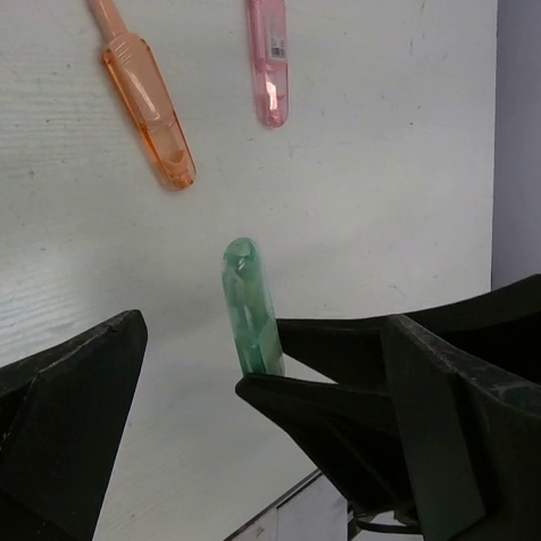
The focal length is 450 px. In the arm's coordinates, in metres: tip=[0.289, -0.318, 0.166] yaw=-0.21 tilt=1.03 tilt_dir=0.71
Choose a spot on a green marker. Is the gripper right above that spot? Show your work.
Green marker: at (247, 293)
Where the gripper would land: (91, 278)
Gap right in the image ~ 0.007 m
Gap up in the image ~ 0.007 m, ignoring height (the point only appears below the landing spot because of the viewpoint)
Image right, in the arm's axes = (cos(yaw), sin(yaw)) = (cos(-0.21), sin(-0.21)) = (0.978, -0.208)
Image up, in the arm's axes = (-sin(yaw), cos(yaw)) = (0.208, 0.978)
Move = gap right * image right + gap up * image up = 0.007 * (0.978, -0.208) + 0.007 * (0.208, 0.978) = (0.008, 0.005) m
Goal = tip + move = (0.289, -0.318) + (0.008, 0.005) = (0.297, -0.313) m
Length of the move = sqrt(0.008**2 + 0.005**2) = 0.009 m
Lined up (within 0.02 m)? 0.009 < 0.02, so yes
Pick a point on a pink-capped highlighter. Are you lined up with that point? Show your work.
Pink-capped highlighter: at (267, 57)
Where the gripper would land: (91, 278)
Gap right in the image ~ 0.116 m
Gap up in the image ~ 0.138 m
Image right, in the arm's axes = (cos(yaw), sin(yaw)) = (cos(-0.21), sin(-0.21)) = (0.978, -0.208)
Image up, in the arm's axes = (-sin(yaw), cos(yaw)) = (0.208, 0.978)
Move = gap right * image right + gap up * image up = 0.116 * (0.978, -0.208) + 0.138 * (0.208, 0.978) = (0.142, 0.111) m
Goal = tip + move = (0.289, -0.318) + (0.142, 0.111) = (0.431, -0.207) m
Length of the move = sqrt(0.142**2 + 0.111**2) = 0.180 m
Lined up (within 0.02 m)? 0.180 >= 0.02, so no
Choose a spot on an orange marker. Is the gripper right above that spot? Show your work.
Orange marker: at (128, 58)
Where the gripper would land: (91, 278)
Gap right in the image ~ 0.019 m
Gap up in the image ~ 0.118 m
Image right, in the arm's axes = (cos(yaw), sin(yaw)) = (cos(-0.21), sin(-0.21)) = (0.978, -0.208)
Image up, in the arm's axes = (-sin(yaw), cos(yaw)) = (0.208, 0.978)
Move = gap right * image right + gap up * image up = 0.019 * (0.978, -0.208) + 0.118 * (0.208, 0.978) = (0.043, 0.111) m
Goal = tip + move = (0.289, -0.318) + (0.043, 0.111) = (0.332, -0.207) m
Length of the move = sqrt(0.043**2 + 0.111**2) = 0.119 m
Lined up (within 0.02 m)? 0.119 >= 0.02, so no
